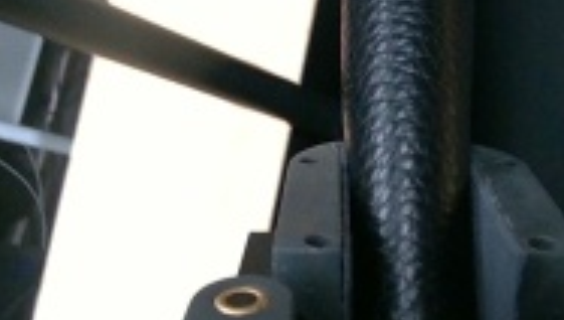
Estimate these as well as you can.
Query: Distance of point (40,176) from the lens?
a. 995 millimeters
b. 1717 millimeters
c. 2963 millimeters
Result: b
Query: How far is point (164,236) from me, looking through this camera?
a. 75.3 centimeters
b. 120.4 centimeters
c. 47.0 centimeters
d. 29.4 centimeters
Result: d
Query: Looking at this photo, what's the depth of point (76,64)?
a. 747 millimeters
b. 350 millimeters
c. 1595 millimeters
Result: c
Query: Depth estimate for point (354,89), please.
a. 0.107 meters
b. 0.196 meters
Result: a
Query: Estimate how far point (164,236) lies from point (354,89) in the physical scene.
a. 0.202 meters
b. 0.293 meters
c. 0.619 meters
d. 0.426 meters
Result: a
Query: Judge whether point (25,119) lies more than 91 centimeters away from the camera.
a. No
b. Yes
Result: b
